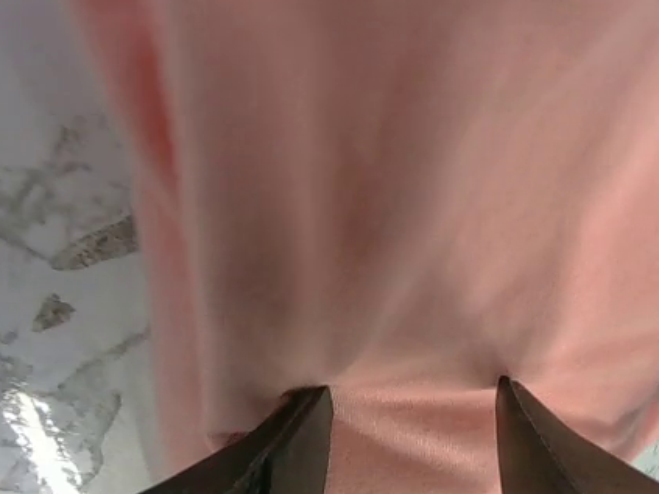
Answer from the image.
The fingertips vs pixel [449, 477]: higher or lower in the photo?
In the photo, the fingertips appear higher than pixel [449, 477].
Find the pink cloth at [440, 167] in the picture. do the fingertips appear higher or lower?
In the picture, the fingertips appear lower than the pink cloth at [440, 167].
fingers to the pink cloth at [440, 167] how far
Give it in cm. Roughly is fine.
It measures 5 centimeters.
